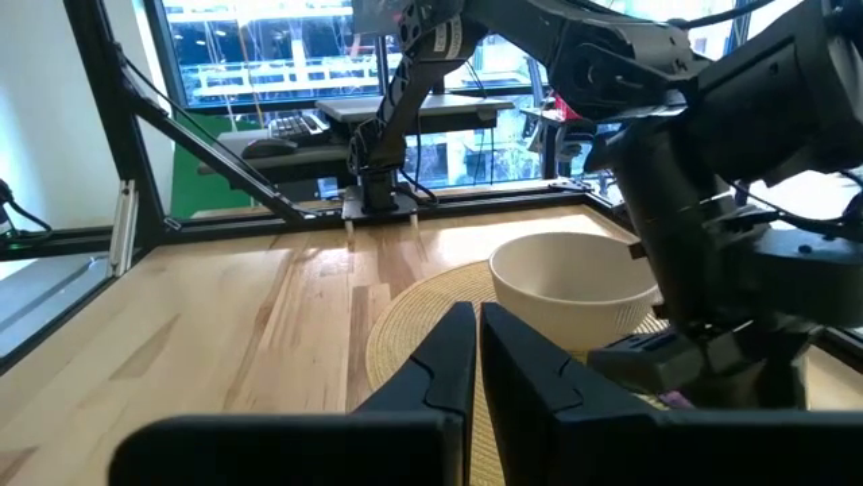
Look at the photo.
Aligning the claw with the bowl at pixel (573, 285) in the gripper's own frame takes 11.9cm right and 13.1cm down.
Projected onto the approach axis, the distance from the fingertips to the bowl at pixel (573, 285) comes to 28.8cm.
